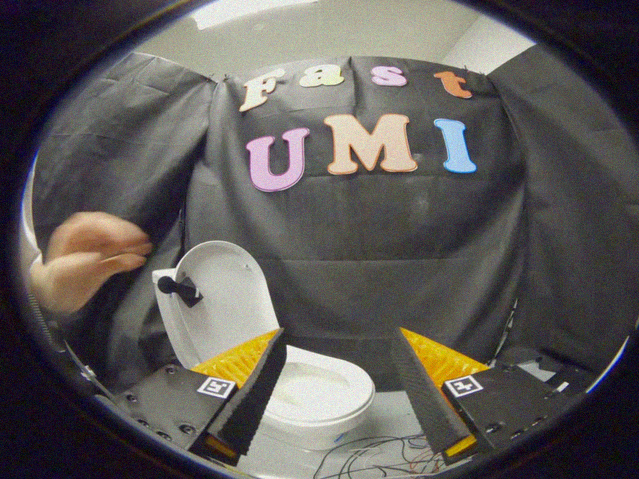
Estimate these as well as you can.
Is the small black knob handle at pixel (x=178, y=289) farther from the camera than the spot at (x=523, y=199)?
Nope
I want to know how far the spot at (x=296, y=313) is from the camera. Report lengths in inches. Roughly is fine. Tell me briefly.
34 in from the camera.
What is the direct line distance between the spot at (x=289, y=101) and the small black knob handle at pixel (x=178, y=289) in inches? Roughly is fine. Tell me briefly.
Close to 38 in.
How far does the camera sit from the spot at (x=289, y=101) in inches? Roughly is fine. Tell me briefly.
It's roughly 32 in from the lens.
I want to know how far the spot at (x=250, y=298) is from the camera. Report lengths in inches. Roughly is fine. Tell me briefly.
The camera is 26 in from the spot at (x=250, y=298).
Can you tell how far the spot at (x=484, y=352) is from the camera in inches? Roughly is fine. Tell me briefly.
27 in, roughly.
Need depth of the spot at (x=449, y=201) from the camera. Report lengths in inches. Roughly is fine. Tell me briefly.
The camera is 28 in from the spot at (x=449, y=201).
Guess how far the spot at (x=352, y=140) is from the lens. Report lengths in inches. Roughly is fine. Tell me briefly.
Around 30 in.
